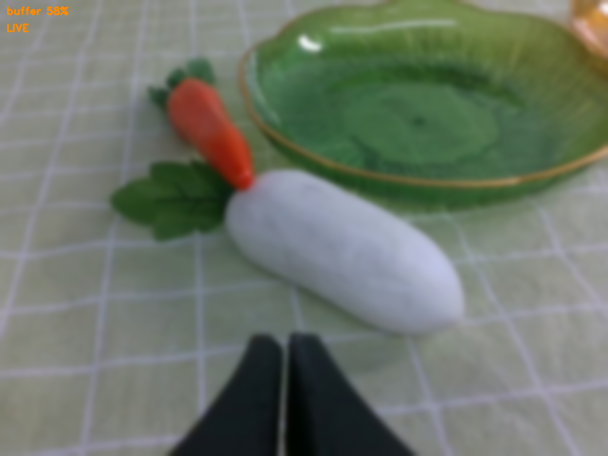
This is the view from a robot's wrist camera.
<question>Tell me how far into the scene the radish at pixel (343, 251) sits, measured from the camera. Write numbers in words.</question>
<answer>ten inches</answer>
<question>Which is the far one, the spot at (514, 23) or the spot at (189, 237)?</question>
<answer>the spot at (514, 23)</answer>
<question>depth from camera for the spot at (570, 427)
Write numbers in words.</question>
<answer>nine inches</answer>
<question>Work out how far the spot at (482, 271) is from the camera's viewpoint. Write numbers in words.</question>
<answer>twelve inches</answer>
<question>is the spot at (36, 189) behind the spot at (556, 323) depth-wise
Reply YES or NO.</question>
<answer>YES</answer>
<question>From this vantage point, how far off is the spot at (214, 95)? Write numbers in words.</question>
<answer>fourteen inches</answer>
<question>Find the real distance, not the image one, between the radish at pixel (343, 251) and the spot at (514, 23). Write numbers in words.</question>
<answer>twelve inches</answer>
